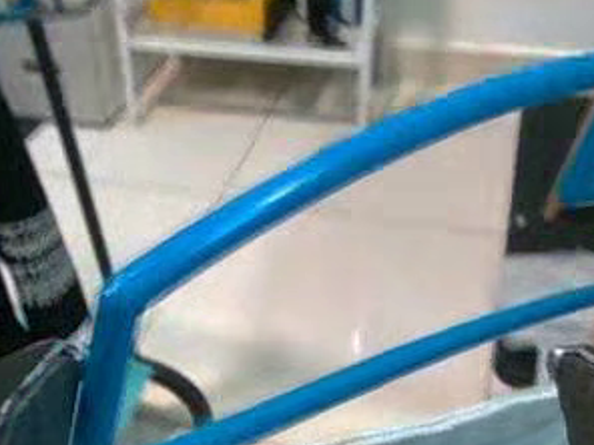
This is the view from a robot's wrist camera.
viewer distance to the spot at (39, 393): 0.087 m
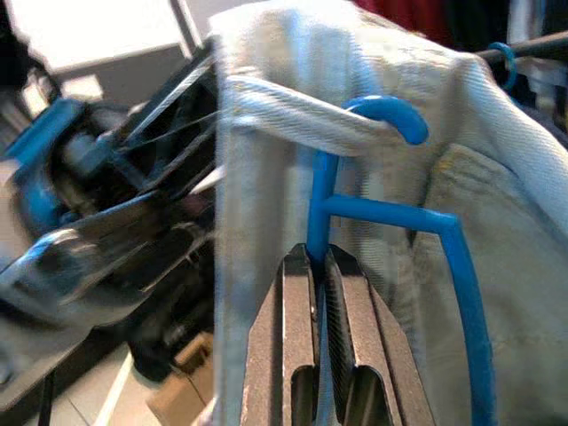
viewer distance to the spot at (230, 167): 0.099 m
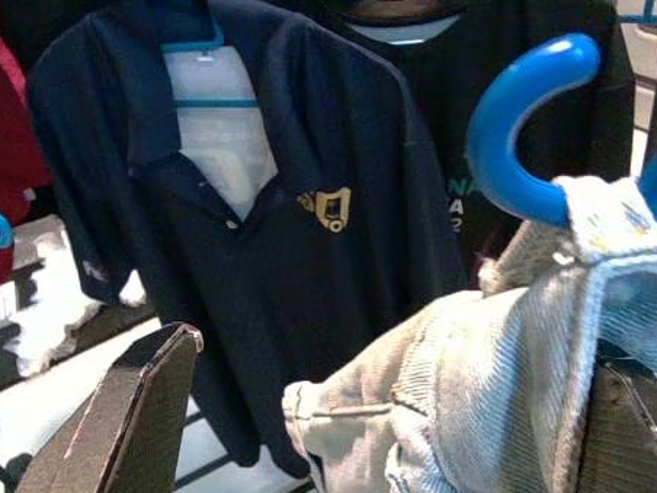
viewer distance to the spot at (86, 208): 0.608 m
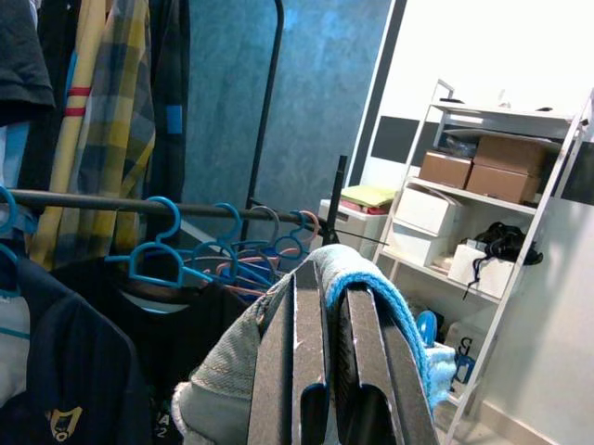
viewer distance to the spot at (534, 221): 1.340 m
